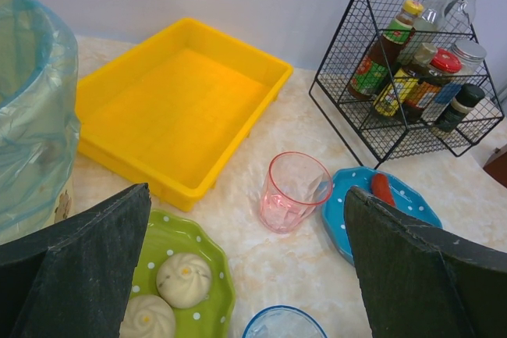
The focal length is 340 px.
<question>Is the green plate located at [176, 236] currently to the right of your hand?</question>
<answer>nope</answer>
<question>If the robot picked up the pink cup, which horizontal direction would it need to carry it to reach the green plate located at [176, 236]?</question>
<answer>left</answer>
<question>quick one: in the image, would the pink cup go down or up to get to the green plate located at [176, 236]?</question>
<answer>down</answer>
